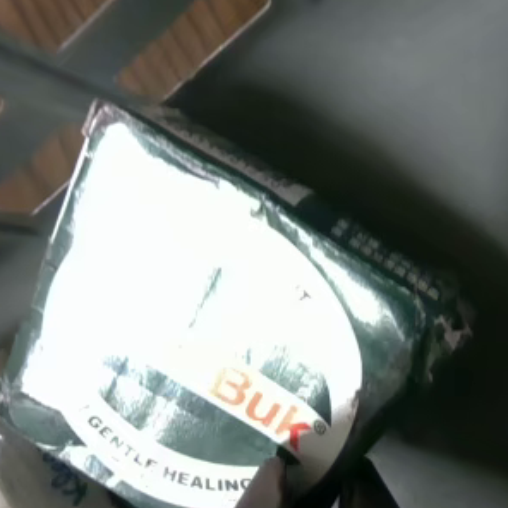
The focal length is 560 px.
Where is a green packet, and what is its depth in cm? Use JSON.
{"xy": [232, 333], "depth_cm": 8.5}
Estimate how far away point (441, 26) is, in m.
0.091
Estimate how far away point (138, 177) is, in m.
0.084
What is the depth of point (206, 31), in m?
0.085
